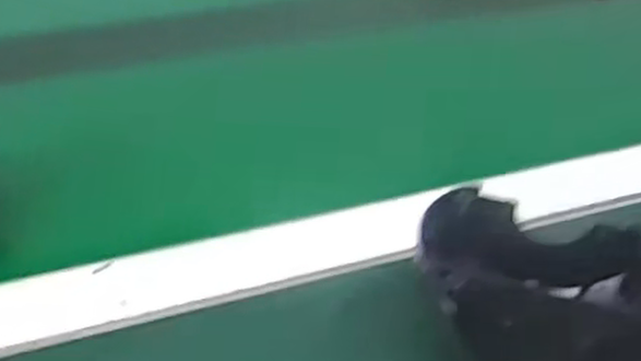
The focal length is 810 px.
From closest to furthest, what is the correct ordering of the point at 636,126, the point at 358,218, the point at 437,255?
the point at 437,255
the point at 358,218
the point at 636,126

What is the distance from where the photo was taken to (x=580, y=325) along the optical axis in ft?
1.209

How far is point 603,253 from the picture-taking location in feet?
1.379

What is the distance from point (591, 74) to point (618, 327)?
46.4cm

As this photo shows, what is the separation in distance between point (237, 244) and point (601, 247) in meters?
0.199

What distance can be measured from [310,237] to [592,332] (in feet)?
0.542

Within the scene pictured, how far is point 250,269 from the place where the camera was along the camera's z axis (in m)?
0.453

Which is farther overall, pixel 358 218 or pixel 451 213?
pixel 358 218

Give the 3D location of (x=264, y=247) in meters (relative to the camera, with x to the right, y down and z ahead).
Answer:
(-0.031, 0.038, 0.461)

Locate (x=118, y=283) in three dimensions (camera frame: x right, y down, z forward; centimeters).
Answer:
(-10.9, 5.6, 44.4)

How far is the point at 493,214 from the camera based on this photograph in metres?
0.423

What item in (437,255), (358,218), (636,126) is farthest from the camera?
(636,126)

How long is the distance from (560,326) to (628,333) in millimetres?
30

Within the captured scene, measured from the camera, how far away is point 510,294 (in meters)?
0.381

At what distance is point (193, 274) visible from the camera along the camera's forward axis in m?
0.451

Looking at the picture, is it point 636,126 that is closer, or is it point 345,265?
point 345,265

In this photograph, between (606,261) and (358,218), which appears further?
(358,218)

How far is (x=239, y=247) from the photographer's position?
461 millimetres

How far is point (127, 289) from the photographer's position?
0.443 metres

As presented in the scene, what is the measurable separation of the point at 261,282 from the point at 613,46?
478 millimetres

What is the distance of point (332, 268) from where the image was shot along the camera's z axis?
1.475ft

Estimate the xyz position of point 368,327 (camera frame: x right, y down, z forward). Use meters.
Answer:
(0.025, 0.076, 0.423)
